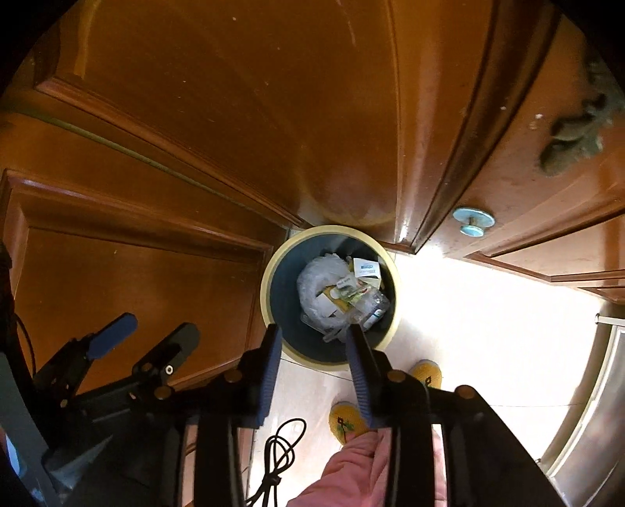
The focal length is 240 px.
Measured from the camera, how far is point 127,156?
180 mm

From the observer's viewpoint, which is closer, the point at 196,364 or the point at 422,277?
the point at 196,364

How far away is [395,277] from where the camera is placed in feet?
1.13

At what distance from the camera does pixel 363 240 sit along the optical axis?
371 millimetres

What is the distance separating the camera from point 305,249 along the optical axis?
0.46m

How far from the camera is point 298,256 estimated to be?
0.46 meters

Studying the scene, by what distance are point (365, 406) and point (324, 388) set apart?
590 mm

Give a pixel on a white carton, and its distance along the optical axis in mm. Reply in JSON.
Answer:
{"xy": [366, 269], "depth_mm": 457}

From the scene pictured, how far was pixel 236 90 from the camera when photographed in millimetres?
95

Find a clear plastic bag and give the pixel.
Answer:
(315,280)

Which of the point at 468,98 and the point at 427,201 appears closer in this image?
the point at 468,98

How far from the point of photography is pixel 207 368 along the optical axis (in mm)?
399

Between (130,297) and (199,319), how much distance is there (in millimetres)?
148

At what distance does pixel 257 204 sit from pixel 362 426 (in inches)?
22.80

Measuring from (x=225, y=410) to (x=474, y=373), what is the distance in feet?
2.12

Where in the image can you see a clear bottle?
(371, 308)

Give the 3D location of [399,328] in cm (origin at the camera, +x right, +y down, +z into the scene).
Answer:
(21.2, 14.8, 54.4)

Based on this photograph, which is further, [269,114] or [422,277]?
[422,277]

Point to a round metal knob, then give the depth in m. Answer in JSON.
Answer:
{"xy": [474, 220], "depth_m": 0.150}

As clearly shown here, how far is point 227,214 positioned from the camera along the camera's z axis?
0.38 metres

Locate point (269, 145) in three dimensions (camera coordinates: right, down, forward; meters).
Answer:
(-0.033, -0.093, 0.163)
